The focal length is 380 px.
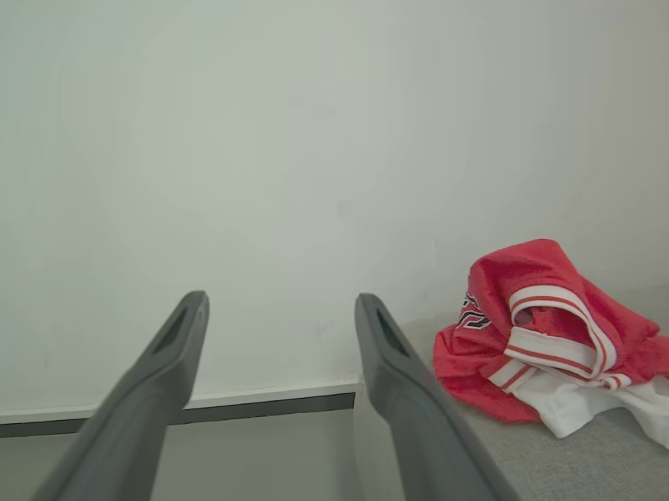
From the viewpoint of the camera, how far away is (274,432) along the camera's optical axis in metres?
0.736

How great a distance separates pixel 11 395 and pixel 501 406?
934 mm

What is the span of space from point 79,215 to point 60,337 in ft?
0.865

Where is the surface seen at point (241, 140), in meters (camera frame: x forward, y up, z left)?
(0.606, 0.178, 0.151)

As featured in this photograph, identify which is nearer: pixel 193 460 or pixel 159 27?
pixel 159 27

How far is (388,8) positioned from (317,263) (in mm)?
408

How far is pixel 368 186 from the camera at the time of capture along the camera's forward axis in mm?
655

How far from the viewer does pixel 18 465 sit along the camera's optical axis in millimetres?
645

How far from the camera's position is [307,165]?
0.632 m

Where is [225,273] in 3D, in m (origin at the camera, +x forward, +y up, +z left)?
(0.671, -0.041, 0.202)

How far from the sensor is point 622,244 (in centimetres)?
74.6

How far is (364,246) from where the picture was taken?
2.260 ft

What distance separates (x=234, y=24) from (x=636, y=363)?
0.615m

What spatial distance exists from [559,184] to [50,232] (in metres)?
0.894

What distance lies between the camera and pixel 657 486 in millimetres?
234

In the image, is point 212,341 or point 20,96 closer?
point 20,96

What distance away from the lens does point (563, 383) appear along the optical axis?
0.287m

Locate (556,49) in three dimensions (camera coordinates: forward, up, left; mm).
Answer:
(621, 305, -334)

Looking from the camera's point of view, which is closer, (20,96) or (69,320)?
(20,96)

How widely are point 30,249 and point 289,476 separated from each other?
629 mm

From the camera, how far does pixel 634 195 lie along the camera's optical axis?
28.17 inches
